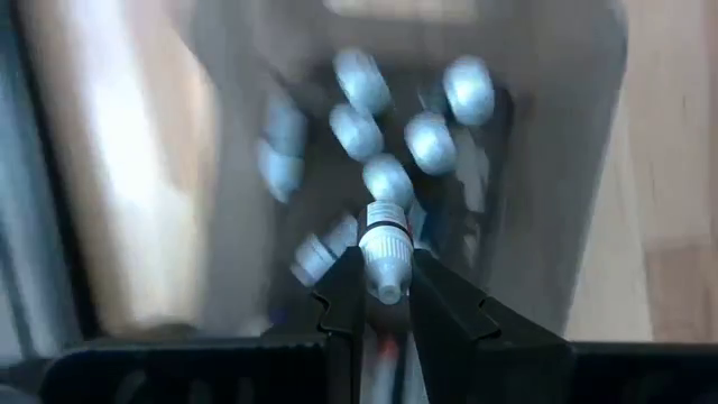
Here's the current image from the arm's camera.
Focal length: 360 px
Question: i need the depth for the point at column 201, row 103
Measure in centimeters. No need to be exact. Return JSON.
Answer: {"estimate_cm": 21}

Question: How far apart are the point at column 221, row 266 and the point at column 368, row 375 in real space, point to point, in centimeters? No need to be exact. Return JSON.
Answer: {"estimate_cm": 11}

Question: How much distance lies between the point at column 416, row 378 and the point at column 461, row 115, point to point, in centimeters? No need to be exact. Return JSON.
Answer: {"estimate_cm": 12}

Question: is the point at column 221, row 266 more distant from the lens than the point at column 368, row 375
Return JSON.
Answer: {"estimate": true}

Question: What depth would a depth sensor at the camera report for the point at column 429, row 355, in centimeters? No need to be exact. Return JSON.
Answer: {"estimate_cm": 8}

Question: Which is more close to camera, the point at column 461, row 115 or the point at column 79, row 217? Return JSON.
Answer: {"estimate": "point at column 461, row 115"}

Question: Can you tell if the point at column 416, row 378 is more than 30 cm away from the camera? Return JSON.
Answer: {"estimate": false}

